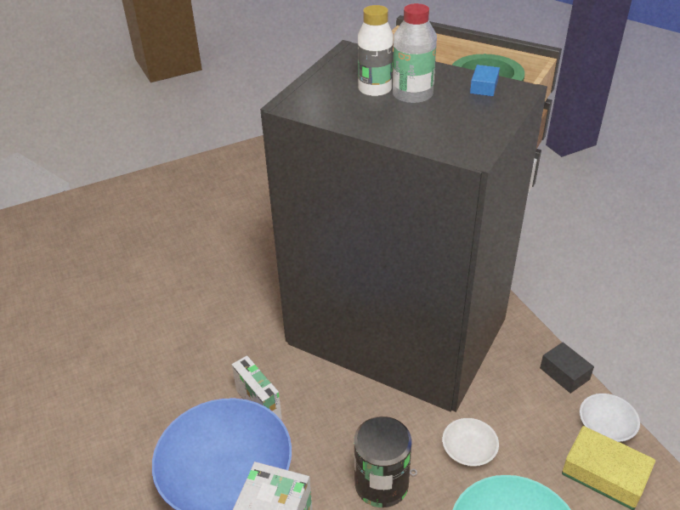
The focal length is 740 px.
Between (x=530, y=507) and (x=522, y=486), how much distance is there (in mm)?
29

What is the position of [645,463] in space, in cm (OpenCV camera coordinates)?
(40.8, 27.9, 99.1)

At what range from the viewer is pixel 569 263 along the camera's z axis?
8.720ft

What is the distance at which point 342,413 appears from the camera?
1111mm

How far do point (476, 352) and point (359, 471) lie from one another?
10.38 inches

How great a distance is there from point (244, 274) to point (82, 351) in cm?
30.7

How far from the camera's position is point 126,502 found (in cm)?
100.9

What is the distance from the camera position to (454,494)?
3.305 feet

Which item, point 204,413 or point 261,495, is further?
point 204,413

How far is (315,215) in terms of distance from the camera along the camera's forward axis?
3.257 feet

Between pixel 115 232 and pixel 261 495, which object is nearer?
pixel 261 495

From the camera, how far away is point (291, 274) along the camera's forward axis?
1.097 metres

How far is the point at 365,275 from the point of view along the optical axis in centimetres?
101.7

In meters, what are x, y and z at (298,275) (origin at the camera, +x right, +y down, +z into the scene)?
(-0.061, 0.031, 1.090)

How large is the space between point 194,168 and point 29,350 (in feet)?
1.791

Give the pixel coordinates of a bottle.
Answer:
[375,52]

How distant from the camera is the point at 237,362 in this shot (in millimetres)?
1104

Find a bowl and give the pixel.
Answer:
(217, 453)

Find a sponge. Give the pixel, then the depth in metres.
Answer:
(608, 467), 0.988 metres

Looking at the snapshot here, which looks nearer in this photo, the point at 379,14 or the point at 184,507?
the point at 379,14
